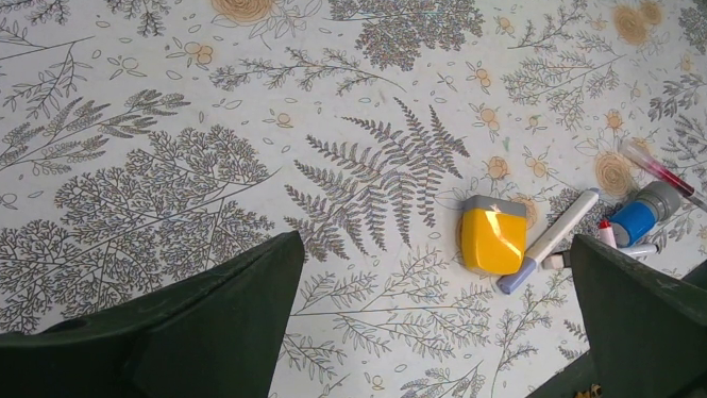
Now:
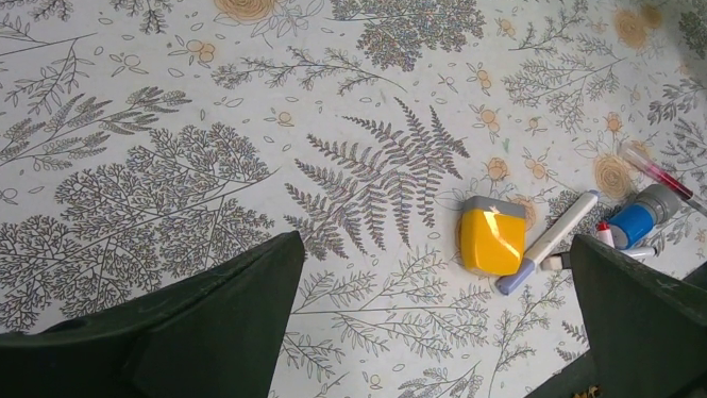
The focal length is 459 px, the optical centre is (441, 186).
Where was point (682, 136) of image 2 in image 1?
[682, 133]
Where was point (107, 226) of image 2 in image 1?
[107, 229]
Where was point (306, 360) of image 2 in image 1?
[308, 361]
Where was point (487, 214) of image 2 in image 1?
[488, 213]
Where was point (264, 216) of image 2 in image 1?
[264, 218]
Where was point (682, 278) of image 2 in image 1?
[683, 276]
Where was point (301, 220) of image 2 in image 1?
[301, 222]
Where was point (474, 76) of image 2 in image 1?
[473, 74]
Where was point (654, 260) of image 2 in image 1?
[655, 257]
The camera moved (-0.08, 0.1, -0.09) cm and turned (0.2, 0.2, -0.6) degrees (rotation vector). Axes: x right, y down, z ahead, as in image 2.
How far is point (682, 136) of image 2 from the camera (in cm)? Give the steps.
In image 1: (682, 133)
Lens distortion: small
With the camera's turn undone = (682, 133) rotated by (-0.2, -0.2, 0.6) degrees = (680, 137)
Parallax in x = 680 − 682 = -2 px, too small to triangulate
Depth by eye ≈ 45.4 cm
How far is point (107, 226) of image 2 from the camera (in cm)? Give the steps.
In image 1: (107, 229)
Lens distortion: small
With the camera's turn undone = (107, 229) rotated by (-0.2, -0.2, 0.6) degrees = (104, 227)
Parallax in x = 104 − 107 = -3 px, too small to triangulate
Depth by eye ≈ 25.0 cm
